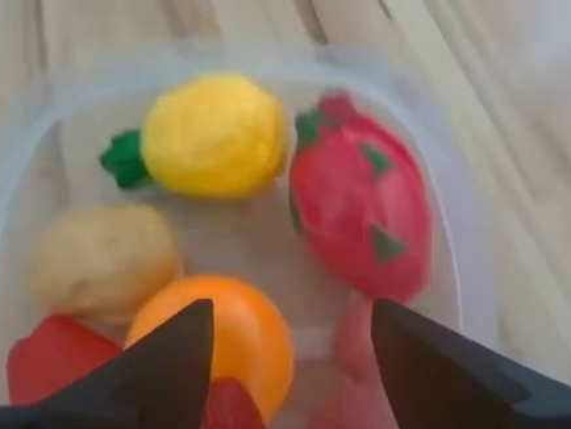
The red strawberry at (65, 350) would linger in the frame longest under a pan in which direction, left or right?

left

If the red toy fruit at (359, 199) were pushed directly away from the red strawberry at (65, 350), would it move to the right or left in the image?

right

If a laser pointer held at the orange toy fruit at (254, 346) put its dot on the red toy fruit at (359, 199), in which direction across the image was it shining, right or left?

right

